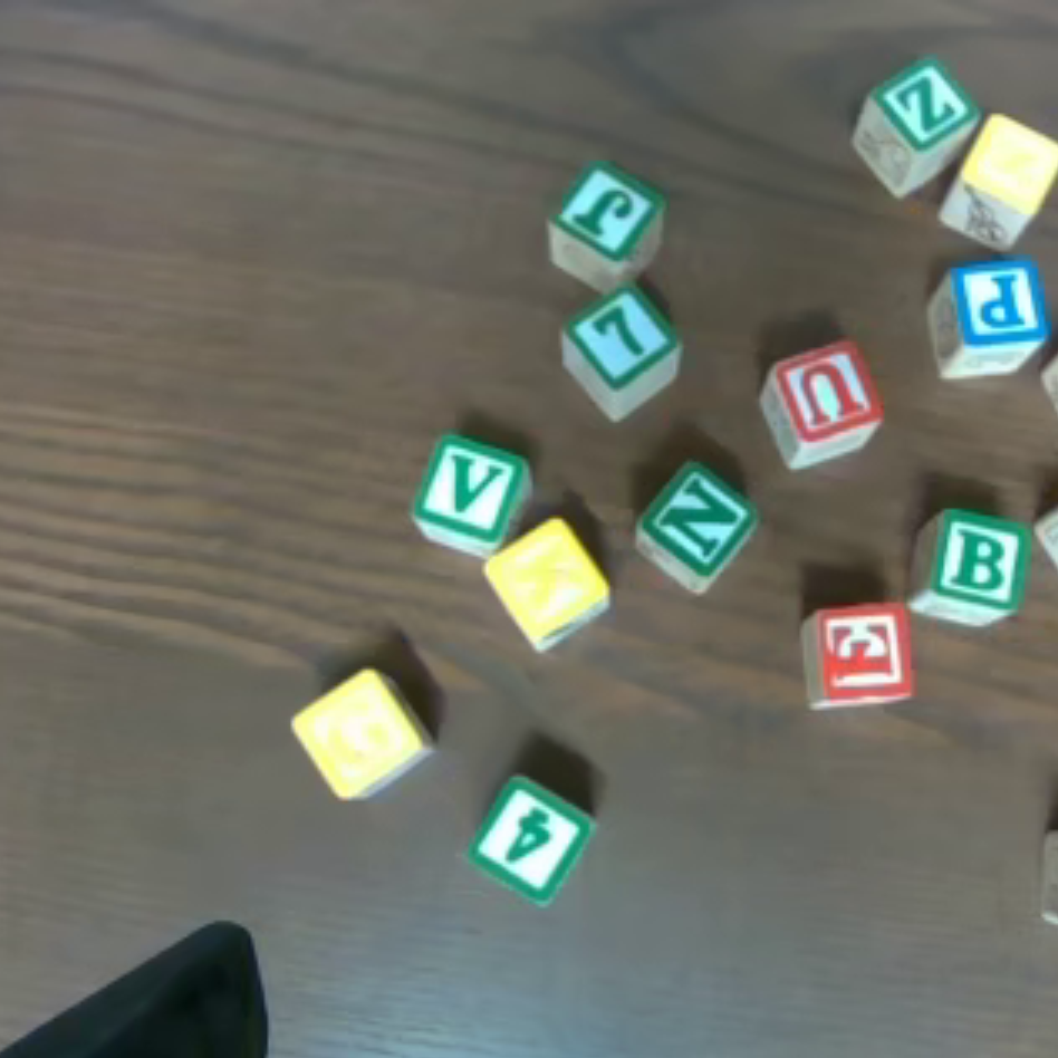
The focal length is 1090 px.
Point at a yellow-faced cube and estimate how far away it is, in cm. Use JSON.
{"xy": [547, 580], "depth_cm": 34.9}
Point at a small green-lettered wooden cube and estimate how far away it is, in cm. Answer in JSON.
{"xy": [704, 520], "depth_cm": 35.5}
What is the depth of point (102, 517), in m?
0.374
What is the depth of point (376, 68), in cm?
40.8
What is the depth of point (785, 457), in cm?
38.9
